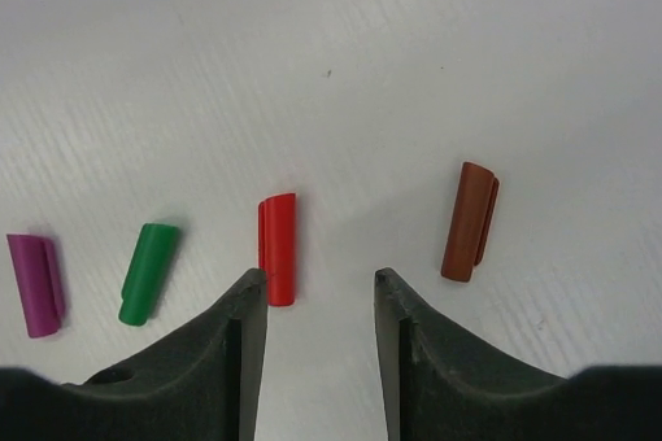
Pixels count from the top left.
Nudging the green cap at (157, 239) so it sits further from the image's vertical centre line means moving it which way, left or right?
left
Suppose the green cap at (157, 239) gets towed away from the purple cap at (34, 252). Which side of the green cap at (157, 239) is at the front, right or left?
right
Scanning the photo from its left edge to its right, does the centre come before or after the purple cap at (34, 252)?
after
